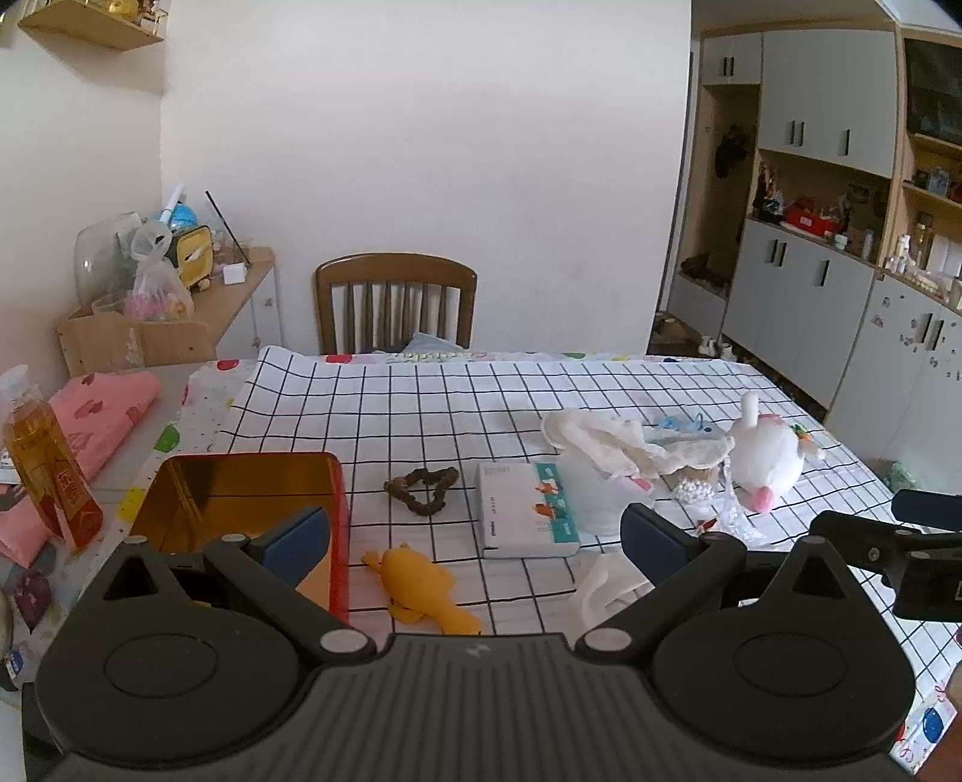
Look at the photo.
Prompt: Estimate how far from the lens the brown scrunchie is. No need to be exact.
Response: 0.43 metres

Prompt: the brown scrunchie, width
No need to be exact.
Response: 0.06 metres

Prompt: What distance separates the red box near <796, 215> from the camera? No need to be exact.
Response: 1.96 metres

